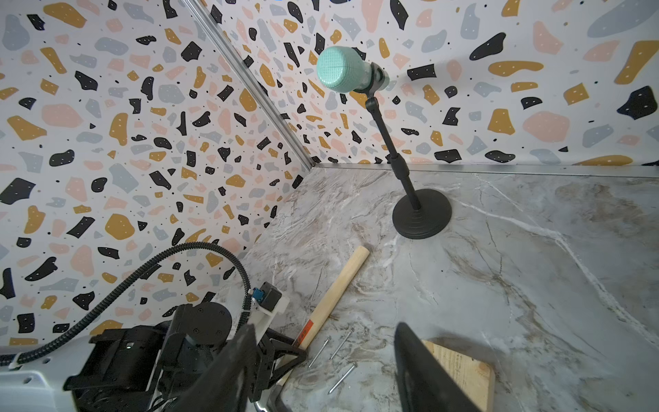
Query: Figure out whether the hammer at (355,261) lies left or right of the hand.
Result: The hammer at (355,261)? right.
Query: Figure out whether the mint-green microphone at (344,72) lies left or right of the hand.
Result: The mint-green microphone at (344,72)? right.
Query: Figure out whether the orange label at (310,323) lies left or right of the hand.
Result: The orange label at (310,323)? left.
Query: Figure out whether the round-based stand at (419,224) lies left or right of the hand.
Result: The round-based stand at (419,224)? right.
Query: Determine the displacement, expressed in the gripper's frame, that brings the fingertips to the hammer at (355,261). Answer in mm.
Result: Move 61 mm right, 224 mm down and 319 mm forward.
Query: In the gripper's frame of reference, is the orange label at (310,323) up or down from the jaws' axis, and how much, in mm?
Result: Go 297 mm down.
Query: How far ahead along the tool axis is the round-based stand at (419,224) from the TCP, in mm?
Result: I'd say 326 mm.
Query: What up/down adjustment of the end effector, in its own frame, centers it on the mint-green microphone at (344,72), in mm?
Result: Move the gripper 95 mm up.
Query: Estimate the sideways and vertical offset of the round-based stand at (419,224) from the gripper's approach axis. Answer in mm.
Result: It's 183 mm right and 145 mm down.
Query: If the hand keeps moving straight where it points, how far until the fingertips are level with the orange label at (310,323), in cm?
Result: Roughly 23.5 cm ahead of the tips.
